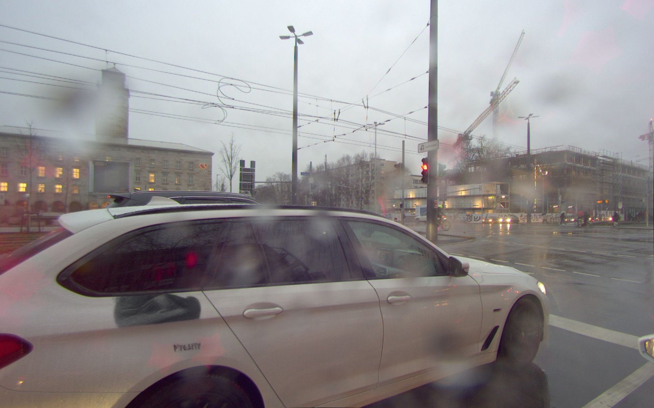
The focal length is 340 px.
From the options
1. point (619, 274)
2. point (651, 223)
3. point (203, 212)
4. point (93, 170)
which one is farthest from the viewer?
point (93, 170)

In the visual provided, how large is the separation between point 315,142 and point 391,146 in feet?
29.2

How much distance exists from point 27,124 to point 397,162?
707 inches

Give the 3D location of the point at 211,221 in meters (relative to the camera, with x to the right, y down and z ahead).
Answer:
(-0.70, 0.09, 1.97)

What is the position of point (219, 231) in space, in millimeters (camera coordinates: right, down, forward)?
(-658, 145, 2011)

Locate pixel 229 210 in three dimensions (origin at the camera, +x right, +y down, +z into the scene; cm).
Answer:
(-62, 2, 206)

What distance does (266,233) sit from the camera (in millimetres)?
2179

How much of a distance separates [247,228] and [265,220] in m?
0.12

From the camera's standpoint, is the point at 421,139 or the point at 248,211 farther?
the point at 421,139

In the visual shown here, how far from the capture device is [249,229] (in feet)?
6.85

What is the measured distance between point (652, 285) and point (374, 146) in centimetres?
1051

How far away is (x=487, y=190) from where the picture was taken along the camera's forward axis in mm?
75905

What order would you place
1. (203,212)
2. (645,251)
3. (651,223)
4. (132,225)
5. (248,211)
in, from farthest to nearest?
(651,223) → (645,251) → (248,211) → (203,212) → (132,225)

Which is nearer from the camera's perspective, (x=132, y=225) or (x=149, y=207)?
(x=132, y=225)

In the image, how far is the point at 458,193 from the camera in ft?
262

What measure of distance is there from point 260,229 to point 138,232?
67cm

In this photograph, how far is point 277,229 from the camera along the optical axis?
2207mm

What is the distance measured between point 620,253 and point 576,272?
16.3 feet

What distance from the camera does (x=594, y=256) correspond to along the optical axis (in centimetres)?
1004

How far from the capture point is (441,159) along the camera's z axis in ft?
47.9

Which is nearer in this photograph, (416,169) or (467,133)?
(467,133)

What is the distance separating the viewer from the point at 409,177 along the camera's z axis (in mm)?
15197

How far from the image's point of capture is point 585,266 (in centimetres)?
813
